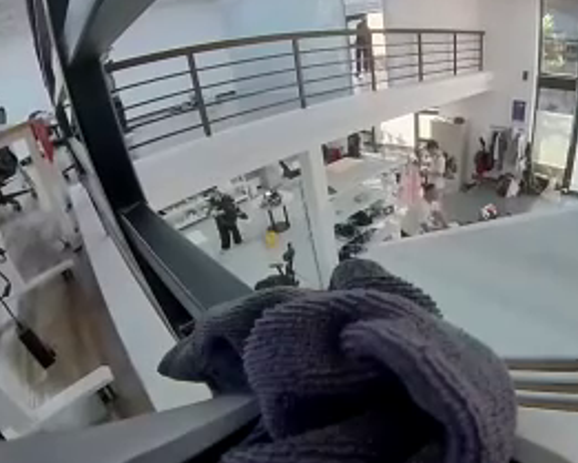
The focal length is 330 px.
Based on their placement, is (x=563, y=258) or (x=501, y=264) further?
(x=501, y=264)

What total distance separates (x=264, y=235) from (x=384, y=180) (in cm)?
294.6

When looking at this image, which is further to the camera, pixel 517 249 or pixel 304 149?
pixel 304 149

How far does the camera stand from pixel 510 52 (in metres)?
5.14

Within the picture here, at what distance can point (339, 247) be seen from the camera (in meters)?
4.94

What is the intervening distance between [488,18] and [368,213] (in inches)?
185.44

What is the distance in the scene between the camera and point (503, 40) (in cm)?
513.6

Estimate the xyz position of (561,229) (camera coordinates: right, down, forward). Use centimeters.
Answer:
(119.3, -1.3, 117.2)

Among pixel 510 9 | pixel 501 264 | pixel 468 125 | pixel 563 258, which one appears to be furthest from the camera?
pixel 468 125

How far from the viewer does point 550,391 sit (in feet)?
4.97

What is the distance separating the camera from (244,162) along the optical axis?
3.42 metres

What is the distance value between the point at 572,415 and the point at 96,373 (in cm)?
244.4

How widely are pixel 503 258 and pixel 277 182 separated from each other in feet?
20.36

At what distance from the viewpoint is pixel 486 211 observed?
5.12 metres

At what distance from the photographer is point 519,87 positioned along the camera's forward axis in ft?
17.44

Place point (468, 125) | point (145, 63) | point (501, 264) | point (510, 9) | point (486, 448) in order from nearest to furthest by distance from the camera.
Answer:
point (486, 448) < point (501, 264) < point (145, 63) < point (510, 9) < point (468, 125)

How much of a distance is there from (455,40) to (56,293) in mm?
6347

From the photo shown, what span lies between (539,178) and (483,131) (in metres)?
1.59

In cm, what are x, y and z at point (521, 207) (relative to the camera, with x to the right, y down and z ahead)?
(453.3, -50.5, 554.9)

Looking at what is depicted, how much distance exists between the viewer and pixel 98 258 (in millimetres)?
1468

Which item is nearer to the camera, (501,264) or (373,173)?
(501,264)

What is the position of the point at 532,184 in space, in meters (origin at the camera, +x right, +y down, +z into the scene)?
(5.124, -1.033, 5.878)

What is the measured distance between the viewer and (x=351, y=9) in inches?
188.96
